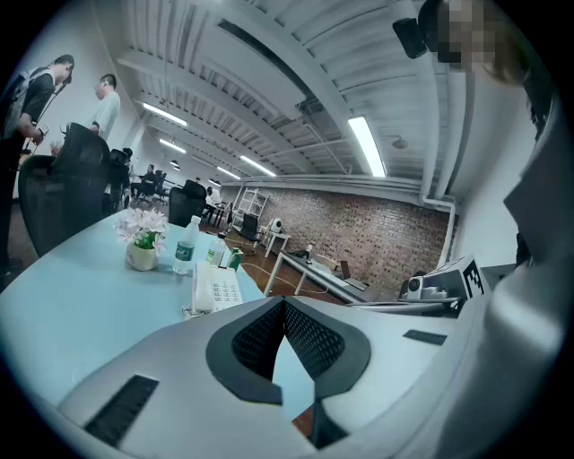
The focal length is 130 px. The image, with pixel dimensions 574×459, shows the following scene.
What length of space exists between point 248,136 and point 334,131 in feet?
7.468

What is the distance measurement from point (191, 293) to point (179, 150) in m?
5.694

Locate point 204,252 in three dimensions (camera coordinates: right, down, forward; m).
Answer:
(-0.460, 0.139, 0.701)

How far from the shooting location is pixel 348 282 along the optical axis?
4.361 feet

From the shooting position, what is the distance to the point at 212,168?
465.2 cm

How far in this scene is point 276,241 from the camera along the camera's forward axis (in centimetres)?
428.6

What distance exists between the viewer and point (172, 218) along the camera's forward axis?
44.69 inches

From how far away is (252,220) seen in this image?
3.207 meters

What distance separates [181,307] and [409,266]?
3.229 m

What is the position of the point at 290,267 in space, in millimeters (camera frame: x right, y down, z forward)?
(120, 1077, 3586)

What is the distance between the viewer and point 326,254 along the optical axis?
3188 mm

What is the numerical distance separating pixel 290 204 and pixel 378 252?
287.5 cm

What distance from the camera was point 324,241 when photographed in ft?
10.834

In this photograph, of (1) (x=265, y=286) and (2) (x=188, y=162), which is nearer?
(1) (x=265, y=286)

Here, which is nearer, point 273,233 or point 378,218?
point 378,218

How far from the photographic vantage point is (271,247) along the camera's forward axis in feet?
14.086

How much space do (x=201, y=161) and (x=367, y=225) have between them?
18.850 ft

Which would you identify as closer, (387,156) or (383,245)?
(387,156)

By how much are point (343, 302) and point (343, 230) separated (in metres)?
1.610

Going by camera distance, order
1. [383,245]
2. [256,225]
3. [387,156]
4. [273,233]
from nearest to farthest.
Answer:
[387,156], [383,245], [256,225], [273,233]

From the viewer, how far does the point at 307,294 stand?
7.877 feet

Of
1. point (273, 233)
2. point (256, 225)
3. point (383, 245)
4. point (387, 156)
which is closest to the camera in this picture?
point (387, 156)

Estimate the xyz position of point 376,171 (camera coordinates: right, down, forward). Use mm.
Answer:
(1471, -918, 1877)
